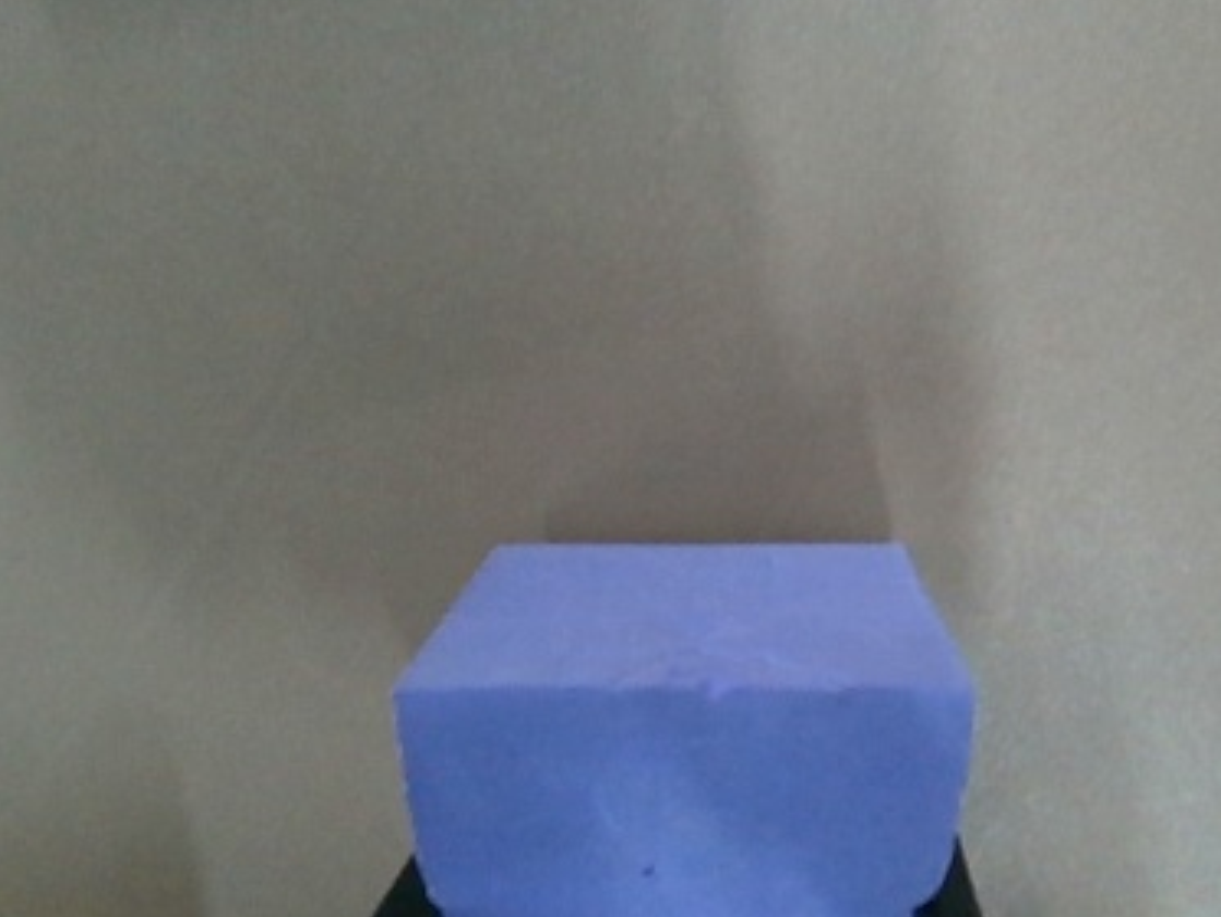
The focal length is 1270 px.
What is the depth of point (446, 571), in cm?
19.2
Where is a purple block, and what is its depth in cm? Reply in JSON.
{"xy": [689, 754], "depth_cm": 12.9}
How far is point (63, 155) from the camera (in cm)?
18.1
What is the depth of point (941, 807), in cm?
13.1
